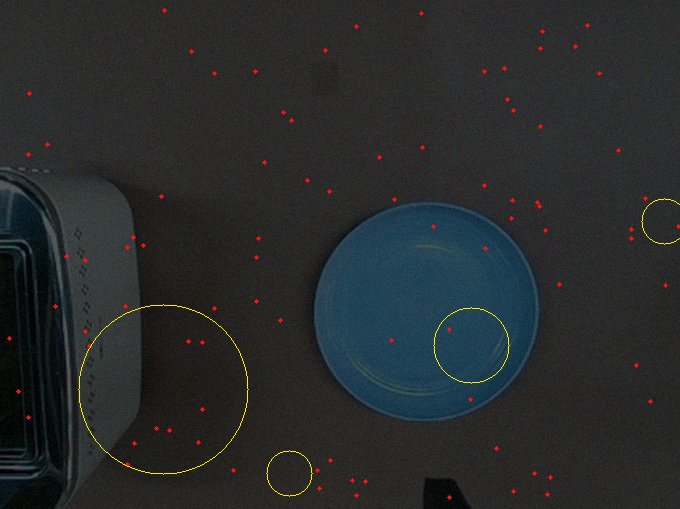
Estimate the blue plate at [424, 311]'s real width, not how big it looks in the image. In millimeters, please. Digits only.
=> 200
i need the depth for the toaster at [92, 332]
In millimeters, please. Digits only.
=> 450
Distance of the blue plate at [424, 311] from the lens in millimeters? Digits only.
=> 570
